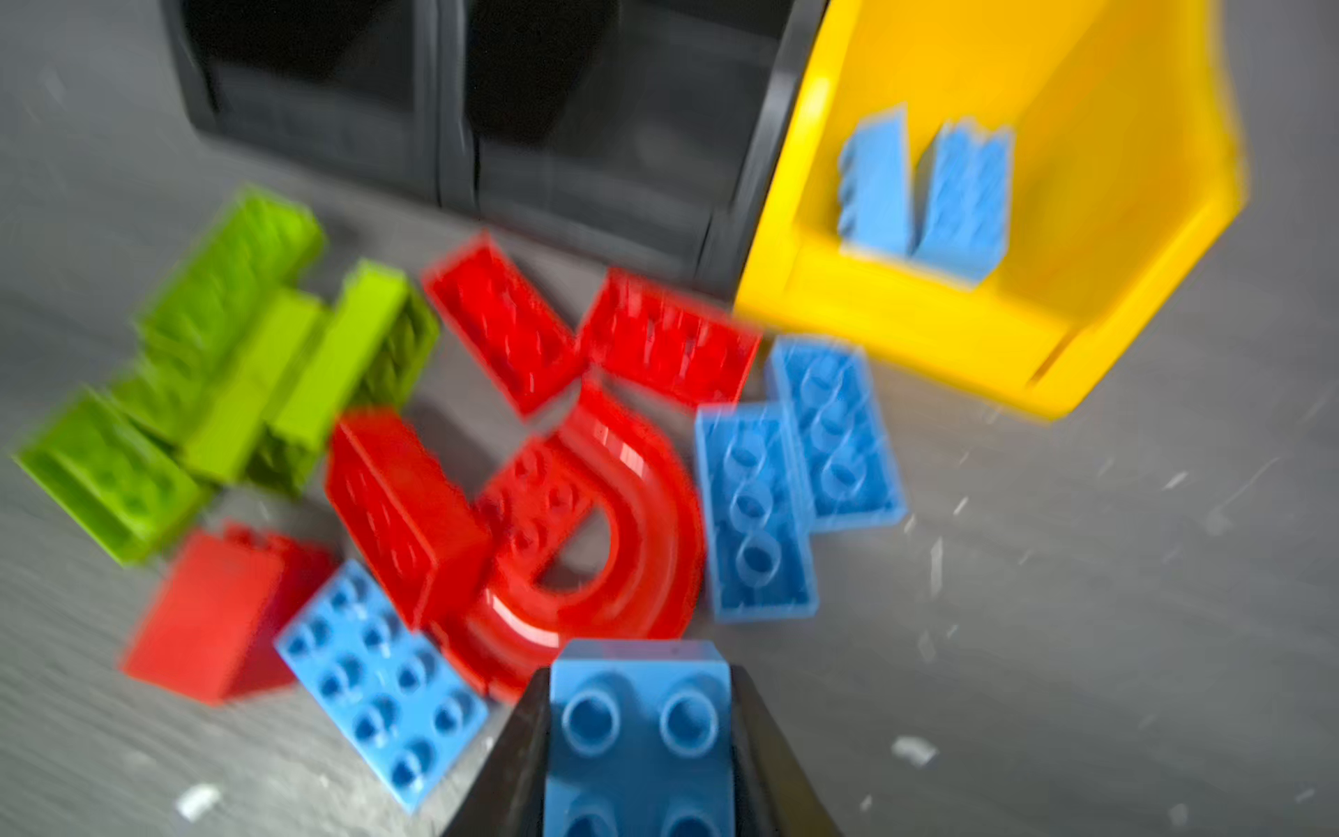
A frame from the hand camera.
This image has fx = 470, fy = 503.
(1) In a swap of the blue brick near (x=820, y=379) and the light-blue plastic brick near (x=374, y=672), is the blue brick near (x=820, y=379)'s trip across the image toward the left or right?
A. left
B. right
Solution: A.
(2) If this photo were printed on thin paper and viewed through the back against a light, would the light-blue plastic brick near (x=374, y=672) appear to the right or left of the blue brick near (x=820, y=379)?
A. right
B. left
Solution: A.
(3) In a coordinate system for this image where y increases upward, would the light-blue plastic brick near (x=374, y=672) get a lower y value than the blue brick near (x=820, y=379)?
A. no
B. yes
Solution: B.
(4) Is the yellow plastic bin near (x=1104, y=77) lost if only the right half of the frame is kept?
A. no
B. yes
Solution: A.
